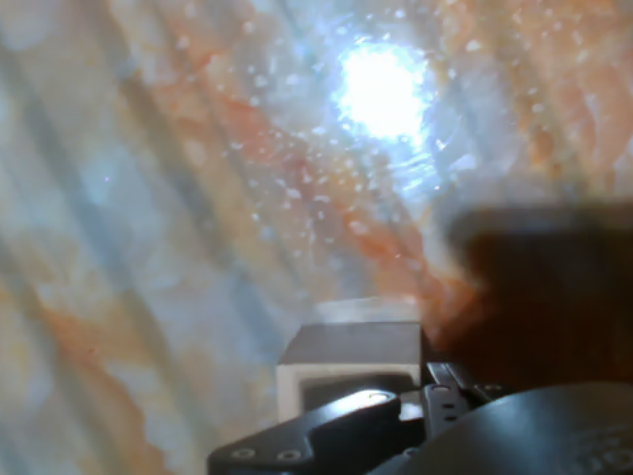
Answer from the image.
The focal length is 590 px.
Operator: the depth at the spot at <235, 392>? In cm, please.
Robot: approximately 25.6 cm
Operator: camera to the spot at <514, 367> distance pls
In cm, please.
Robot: approximately 23.5 cm
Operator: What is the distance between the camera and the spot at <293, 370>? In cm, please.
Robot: approximately 19.9 cm
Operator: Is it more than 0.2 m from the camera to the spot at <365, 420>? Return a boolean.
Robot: false
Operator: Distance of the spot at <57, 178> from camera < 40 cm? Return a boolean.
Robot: true
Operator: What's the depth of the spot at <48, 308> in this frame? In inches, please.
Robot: approximately 10.5 in
